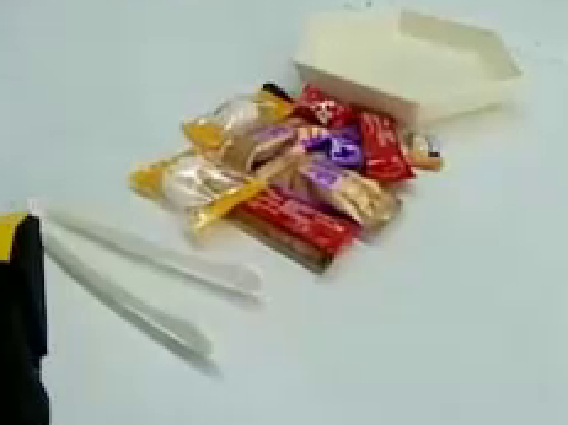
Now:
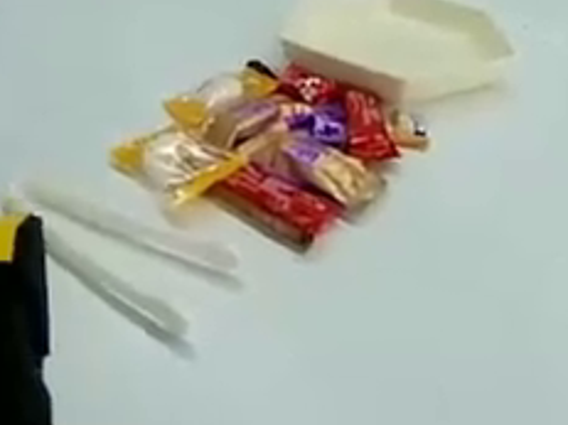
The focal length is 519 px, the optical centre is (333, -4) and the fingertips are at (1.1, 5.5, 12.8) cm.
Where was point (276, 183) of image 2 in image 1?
[296, 205]
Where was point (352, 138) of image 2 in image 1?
[369, 160]
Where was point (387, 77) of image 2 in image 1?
[400, 99]
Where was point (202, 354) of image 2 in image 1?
[225, 373]
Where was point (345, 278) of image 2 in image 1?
[362, 297]
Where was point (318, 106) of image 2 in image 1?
[334, 129]
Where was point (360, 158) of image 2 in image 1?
[376, 180]
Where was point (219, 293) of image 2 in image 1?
[240, 313]
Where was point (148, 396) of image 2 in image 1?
[172, 413]
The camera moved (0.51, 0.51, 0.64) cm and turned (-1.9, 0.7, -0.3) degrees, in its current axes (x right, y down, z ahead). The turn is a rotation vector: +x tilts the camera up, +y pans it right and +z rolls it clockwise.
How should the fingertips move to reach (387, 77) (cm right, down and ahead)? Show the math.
Match in image 1: (400, 99)
Lens distortion: small
With the camera's turn undone = (400, 99) rotated by (1.9, -0.7, 0.3) degrees = (393, 81)
Parallax in x = 393 - 387 = 6 px, too small to triangulate
Depth by eye ≈ 36.2 cm
Right of the camera = (x - centre x) × depth / focal length = (387 - 333) × 36.2 / 519 = 3.8 cm
Down from the camera = (y - centre y) × depth / focal length = (77 - (-4)) × 36.2 / 519 = 5.6 cm
Offset = (right, down, depth) - fingertips = (3.8, 5.6, 36.2) - (1.1, 5.5, 12.8) = (2.7, 0.1, 23.4) cm
Between the fingers? no
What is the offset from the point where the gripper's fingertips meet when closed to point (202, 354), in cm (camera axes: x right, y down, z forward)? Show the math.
Match in image 1: (225, 373)
Lens distortion: too large to triangulate
Depth by eye ≈ 16.9 cm
Right of the camera ≈ -5.3 cm
Down from the camera ≈ 14.6 cm
Offset = (right, down, depth) - fingertips = (-5.3, 14.6, 16.9) - (1.1, 5.5, 12.8) = (-6.4, 9.1, 4.1) cm
Between the fingers? no
